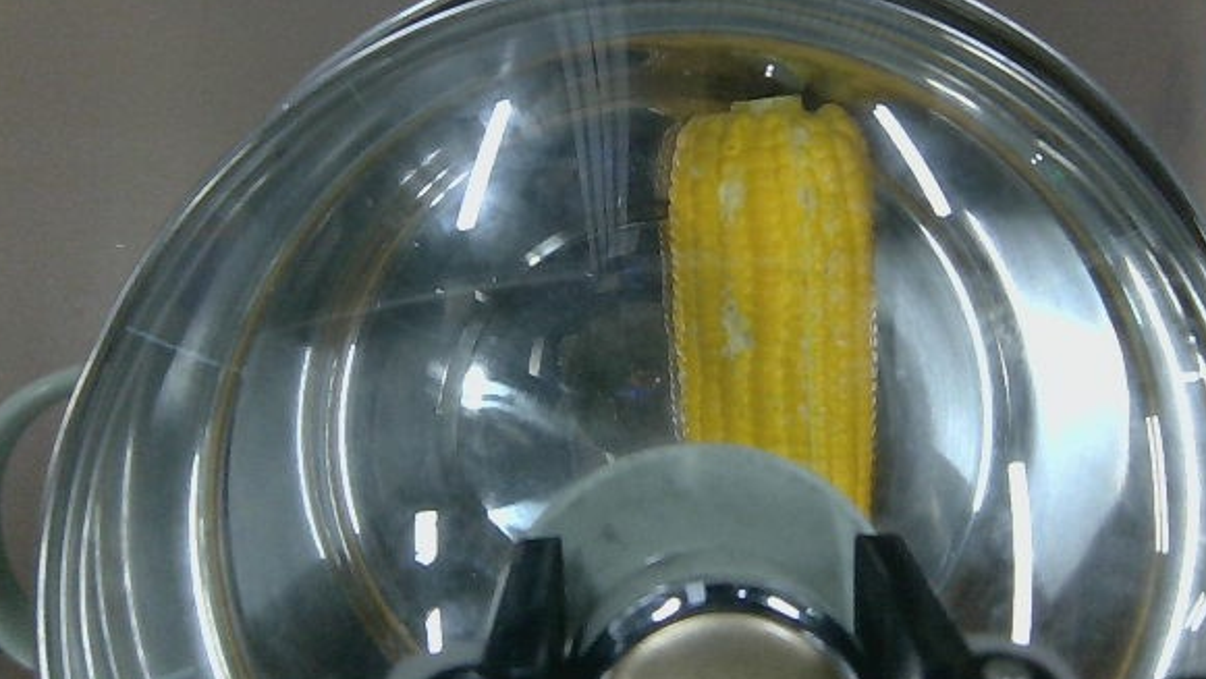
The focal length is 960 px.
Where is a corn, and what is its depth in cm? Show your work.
Pixel: (773, 285)
Edge pixels: (668, 307), (875, 304)
Apparent span = √((875 - 668)² + (307 - 304)²) = 207 px
Actual span ≈ 5.3 cm
Distance from the camera = focal length × actual span / apparent span = 960 × 5.3 / 207 = 24.6 cm
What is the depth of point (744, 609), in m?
0.137
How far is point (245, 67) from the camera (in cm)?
31.8
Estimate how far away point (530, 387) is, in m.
0.293
